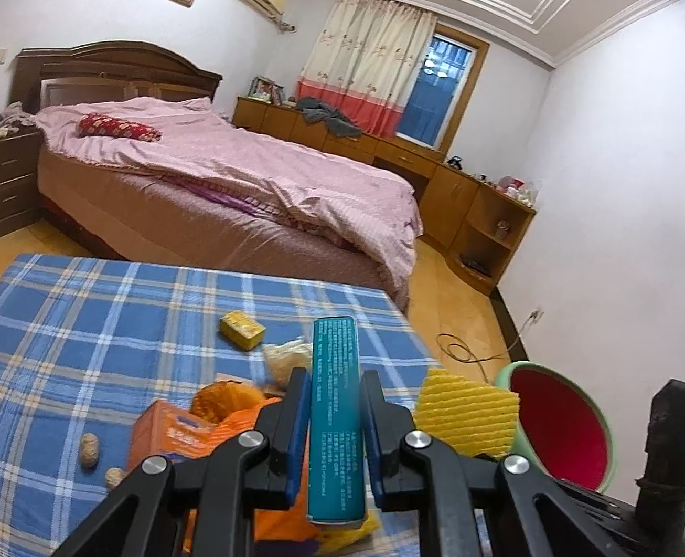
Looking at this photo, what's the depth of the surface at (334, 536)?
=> The surface at (334, 536) sits about 154mm away.
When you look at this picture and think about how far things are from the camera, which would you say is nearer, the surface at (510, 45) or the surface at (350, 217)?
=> The surface at (350, 217), I think.
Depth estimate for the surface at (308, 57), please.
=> Maybe 3071mm.
